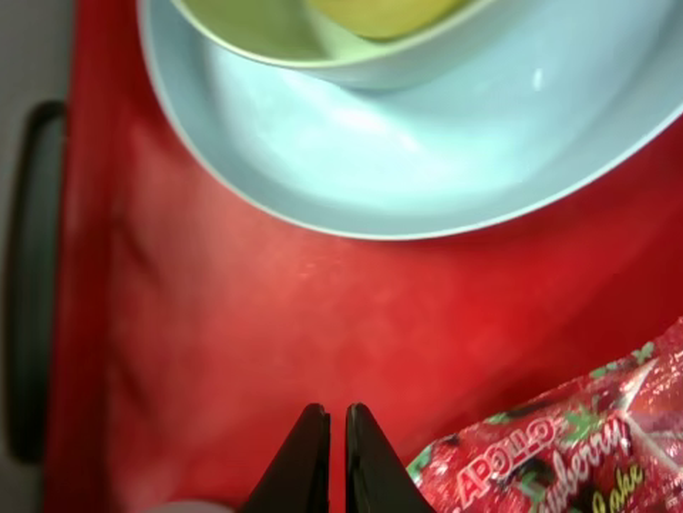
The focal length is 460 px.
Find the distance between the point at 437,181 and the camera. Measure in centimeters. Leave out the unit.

14.0

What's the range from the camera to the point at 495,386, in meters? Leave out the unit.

0.137

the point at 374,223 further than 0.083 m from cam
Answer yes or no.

Yes.

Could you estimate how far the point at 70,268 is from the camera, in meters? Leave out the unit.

0.185

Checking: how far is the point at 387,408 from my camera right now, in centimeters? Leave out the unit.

14.8

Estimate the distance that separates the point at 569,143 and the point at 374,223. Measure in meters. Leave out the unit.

0.057

